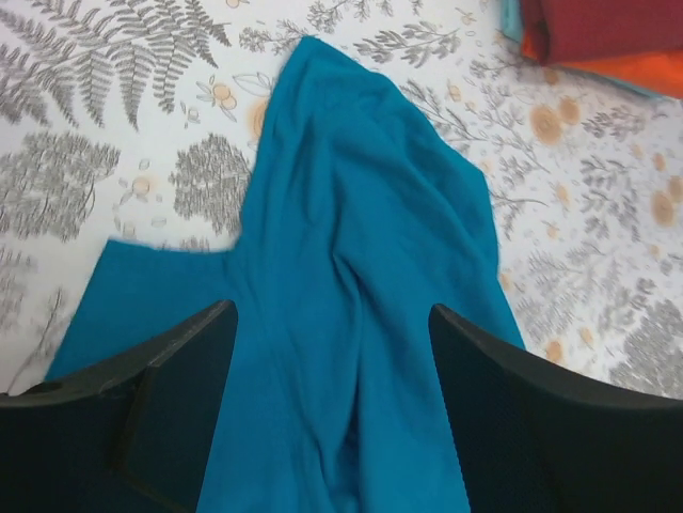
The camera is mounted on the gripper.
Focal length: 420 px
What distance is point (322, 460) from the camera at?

0.246 m

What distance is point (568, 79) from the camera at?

0.412 m

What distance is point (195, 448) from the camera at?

0.110 m

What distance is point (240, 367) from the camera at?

0.244 m

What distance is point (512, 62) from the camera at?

0.382 m

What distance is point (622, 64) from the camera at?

0.391 m

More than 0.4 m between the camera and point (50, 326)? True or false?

false

